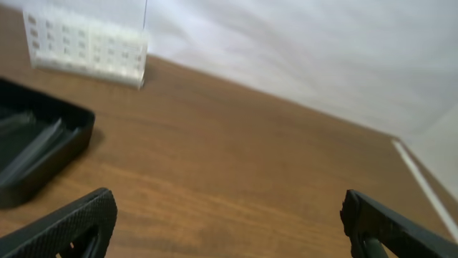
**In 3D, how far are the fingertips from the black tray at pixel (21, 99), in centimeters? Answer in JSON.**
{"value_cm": 34.5}

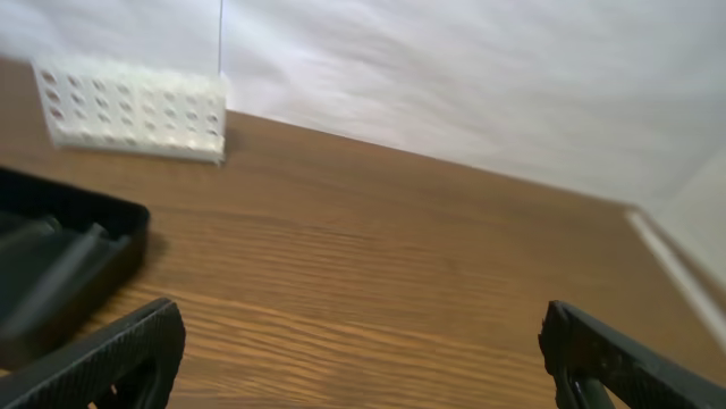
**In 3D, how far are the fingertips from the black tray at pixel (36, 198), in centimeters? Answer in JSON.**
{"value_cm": 35.4}

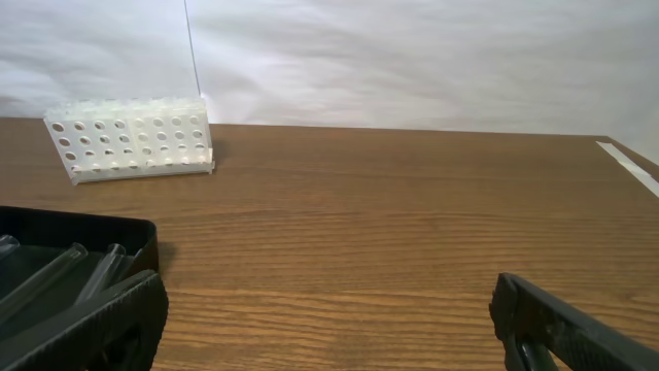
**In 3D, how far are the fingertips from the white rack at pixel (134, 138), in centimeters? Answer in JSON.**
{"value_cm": 43.0}

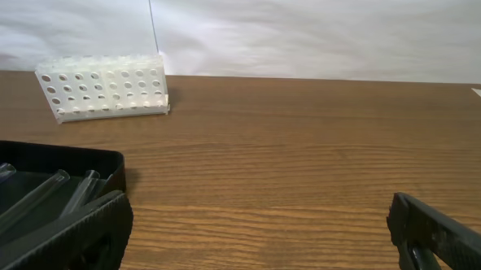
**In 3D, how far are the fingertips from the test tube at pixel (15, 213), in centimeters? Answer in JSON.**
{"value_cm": 33.0}

